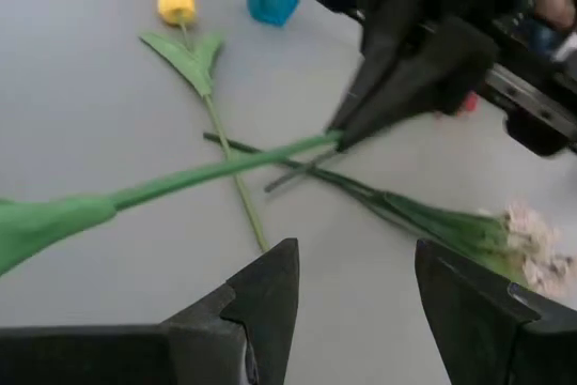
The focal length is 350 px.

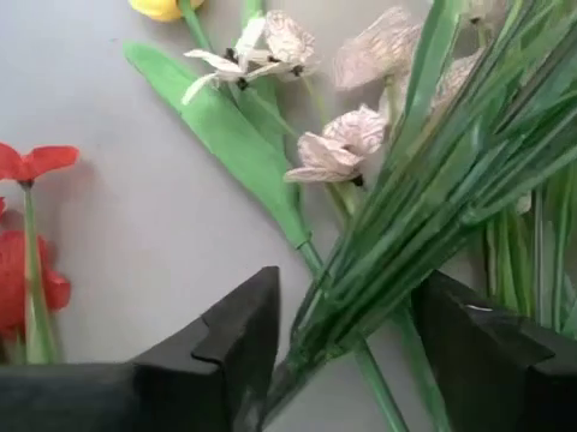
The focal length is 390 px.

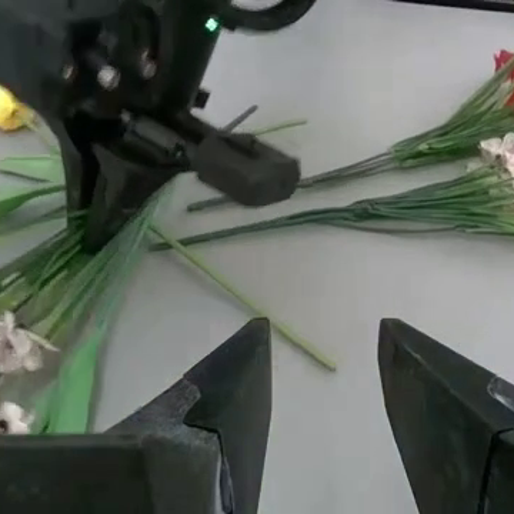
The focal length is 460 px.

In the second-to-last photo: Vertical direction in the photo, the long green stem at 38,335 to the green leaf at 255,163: up.
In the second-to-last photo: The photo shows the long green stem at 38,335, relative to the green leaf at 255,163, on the left.
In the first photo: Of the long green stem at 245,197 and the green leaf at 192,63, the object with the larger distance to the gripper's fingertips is the green leaf.
